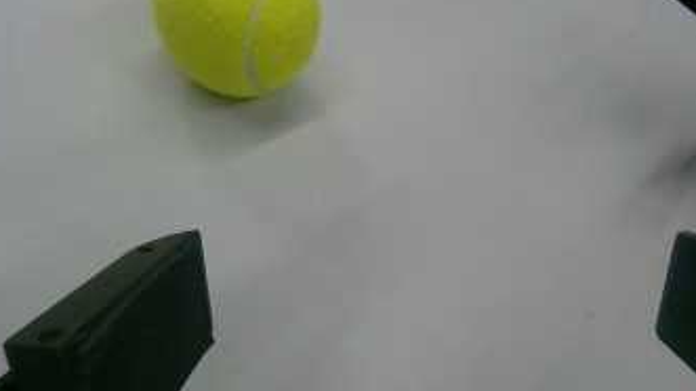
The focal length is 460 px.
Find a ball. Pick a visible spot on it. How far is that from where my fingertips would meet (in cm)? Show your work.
Where the fingertips would meet: pixel (426, 265), depth ≈ 11.2 cm
Ball: pixel (236, 36), depth ≈ 16.7 cm
Ahead = object depth − fingertip depth = 16.7 − 11.2 = 5.5 cm
Right of the fingertips ≈ -6.5 cm
Down from the fingertips ≈ -8.1 cm
Total distance = √(ahead² + right² + down²) = √(5.5² + (-6.5)² + (-8.1)²) = 11.8 cm
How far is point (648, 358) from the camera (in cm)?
21.4
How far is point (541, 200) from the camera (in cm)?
24.2
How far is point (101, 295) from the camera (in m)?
0.066
